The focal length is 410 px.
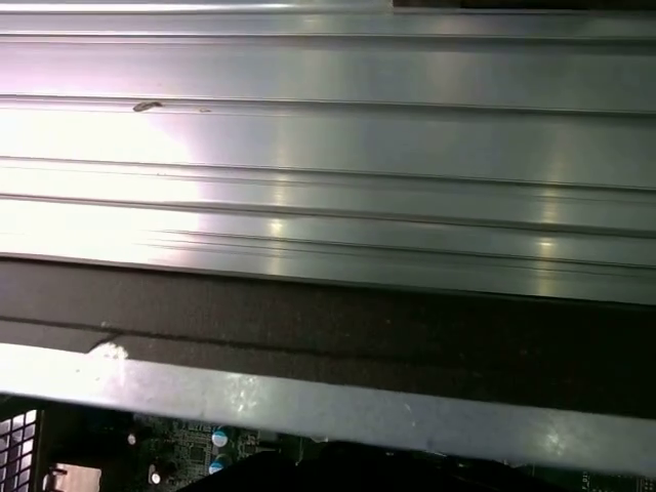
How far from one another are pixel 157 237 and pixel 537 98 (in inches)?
9.23

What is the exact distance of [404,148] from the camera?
230 millimetres

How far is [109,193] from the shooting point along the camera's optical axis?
9.99 inches

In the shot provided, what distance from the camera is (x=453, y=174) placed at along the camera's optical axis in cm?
22.7

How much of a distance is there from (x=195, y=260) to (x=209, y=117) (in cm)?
8.7

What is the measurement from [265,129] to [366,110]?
6.0cm

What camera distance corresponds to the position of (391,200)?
0.232m

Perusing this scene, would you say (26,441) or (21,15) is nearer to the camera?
(26,441)

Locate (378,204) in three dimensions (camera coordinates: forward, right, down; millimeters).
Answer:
(233, 29, -27)

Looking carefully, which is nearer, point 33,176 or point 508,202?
point 508,202

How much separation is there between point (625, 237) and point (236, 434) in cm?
22.8

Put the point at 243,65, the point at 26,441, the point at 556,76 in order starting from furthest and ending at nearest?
the point at 243,65, the point at 556,76, the point at 26,441

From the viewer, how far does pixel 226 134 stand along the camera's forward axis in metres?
0.243

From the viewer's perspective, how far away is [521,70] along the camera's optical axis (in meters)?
0.221

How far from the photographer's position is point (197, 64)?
0.244m

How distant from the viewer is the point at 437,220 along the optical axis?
0.228 meters

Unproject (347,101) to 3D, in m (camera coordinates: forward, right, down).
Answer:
(0.233, 0.011, -0.086)

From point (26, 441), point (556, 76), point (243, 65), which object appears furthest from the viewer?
point (243, 65)

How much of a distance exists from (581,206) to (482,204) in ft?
0.173

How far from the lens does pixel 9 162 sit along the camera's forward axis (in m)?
0.262

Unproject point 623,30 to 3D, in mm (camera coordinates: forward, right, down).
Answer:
(213, 157, -118)

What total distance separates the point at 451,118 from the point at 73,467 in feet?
0.833
